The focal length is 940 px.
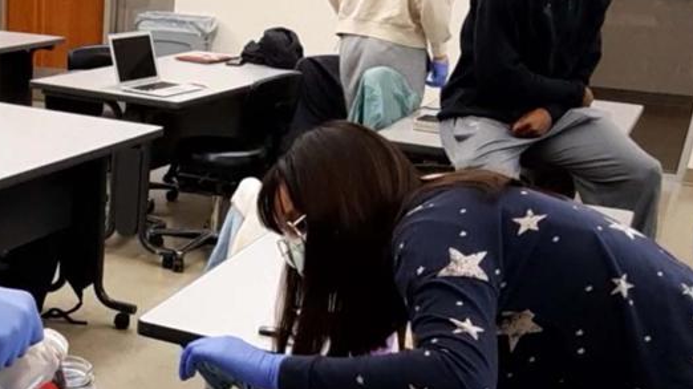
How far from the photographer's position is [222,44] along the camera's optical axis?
6725 millimetres

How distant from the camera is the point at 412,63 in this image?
3.88 m

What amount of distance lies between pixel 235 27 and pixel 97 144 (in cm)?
386

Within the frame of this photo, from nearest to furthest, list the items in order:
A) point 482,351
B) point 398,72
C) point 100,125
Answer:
1. point 482,351
2. point 100,125
3. point 398,72

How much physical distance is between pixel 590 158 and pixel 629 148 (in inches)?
5.5

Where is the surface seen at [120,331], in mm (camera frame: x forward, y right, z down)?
(3276, -810, 487)

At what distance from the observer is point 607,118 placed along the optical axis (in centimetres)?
320

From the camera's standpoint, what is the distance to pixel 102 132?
3114 mm

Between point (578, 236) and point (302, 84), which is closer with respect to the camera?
point (578, 236)

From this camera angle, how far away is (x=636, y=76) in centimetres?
709

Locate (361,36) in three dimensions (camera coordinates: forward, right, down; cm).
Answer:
(385, 5, -62)

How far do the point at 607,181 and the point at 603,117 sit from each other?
0.69ft

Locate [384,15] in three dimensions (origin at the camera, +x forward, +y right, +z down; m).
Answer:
(3.78, 0.14, -0.69)

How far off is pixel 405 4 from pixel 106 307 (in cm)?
163

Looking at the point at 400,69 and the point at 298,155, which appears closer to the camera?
the point at 298,155

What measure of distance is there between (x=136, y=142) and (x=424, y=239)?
224cm

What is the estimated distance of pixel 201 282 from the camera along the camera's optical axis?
192cm

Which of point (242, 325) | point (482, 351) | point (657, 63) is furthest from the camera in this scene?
point (657, 63)

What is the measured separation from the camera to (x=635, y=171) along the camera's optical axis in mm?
3088

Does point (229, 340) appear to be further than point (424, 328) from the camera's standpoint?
Yes

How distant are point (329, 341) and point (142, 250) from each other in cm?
297

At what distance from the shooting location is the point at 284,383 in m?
1.13

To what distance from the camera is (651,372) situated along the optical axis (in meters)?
1.08
